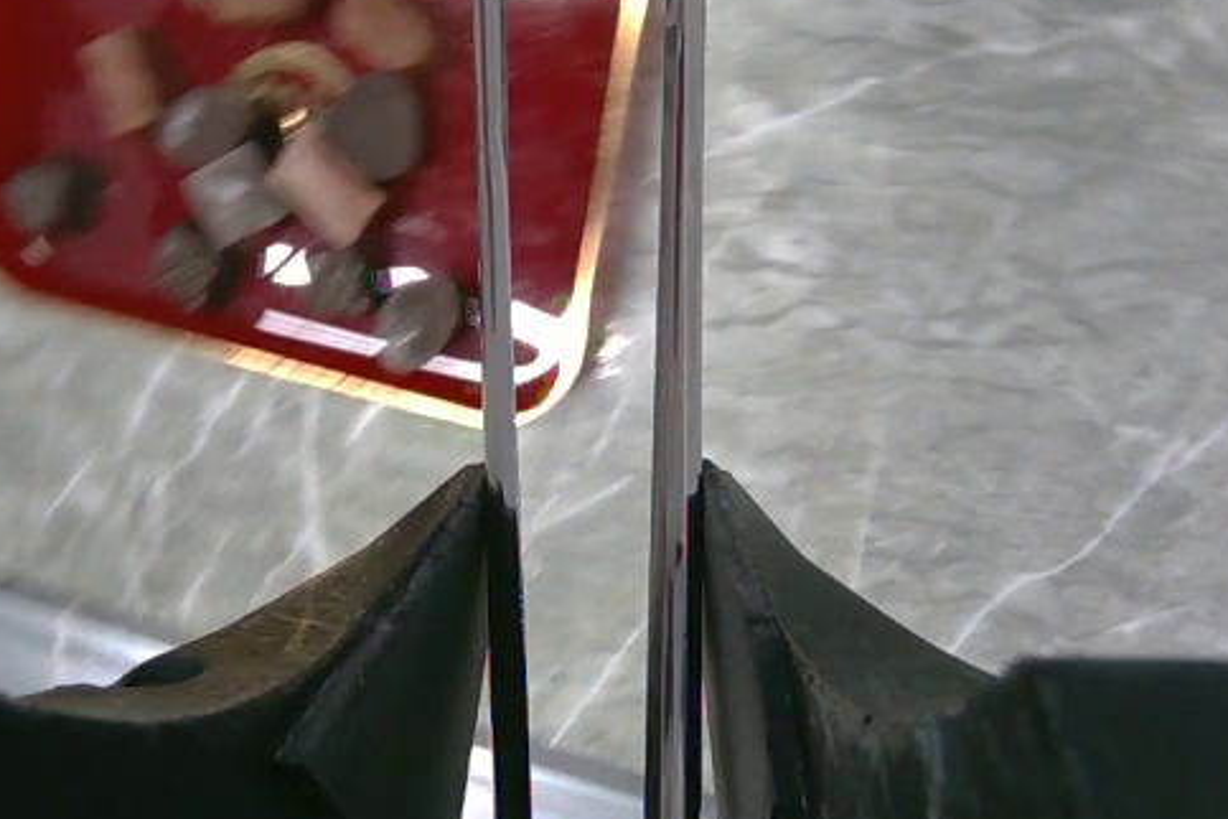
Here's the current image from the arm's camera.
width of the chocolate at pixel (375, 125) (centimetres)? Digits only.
3.1
